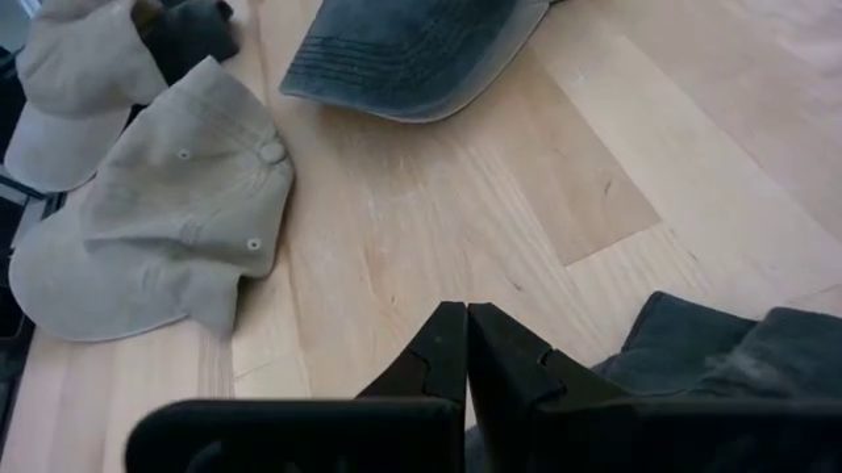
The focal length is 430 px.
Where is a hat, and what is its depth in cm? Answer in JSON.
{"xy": [133, 262], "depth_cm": 26.1}
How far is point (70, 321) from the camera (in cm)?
28.7
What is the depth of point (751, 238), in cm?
17.9
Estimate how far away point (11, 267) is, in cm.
29.4
